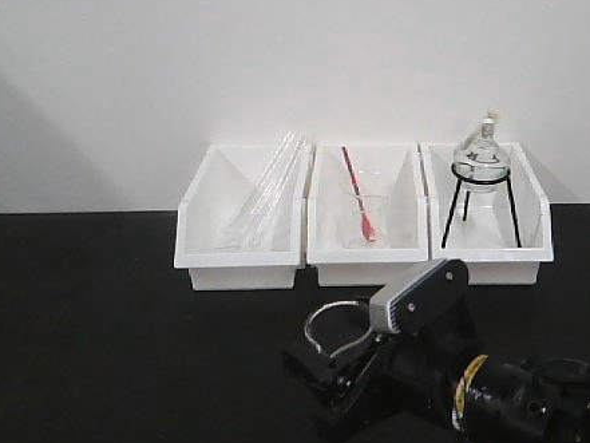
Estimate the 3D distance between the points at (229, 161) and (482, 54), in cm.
41.1
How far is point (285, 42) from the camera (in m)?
0.945
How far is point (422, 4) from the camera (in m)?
0.933
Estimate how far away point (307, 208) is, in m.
0.849
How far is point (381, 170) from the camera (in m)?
1.017
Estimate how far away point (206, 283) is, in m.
0.854
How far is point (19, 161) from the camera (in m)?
1.004
